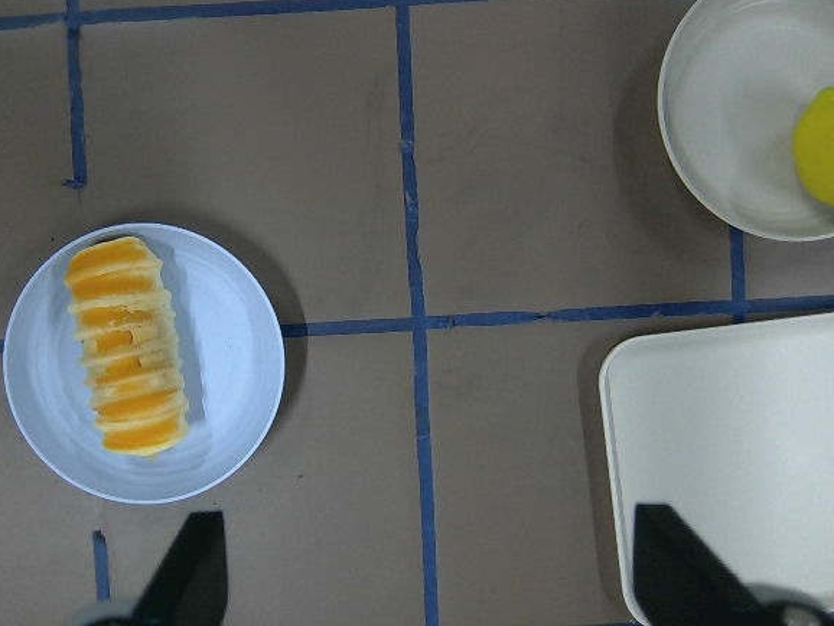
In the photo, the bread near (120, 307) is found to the left of the gripper.
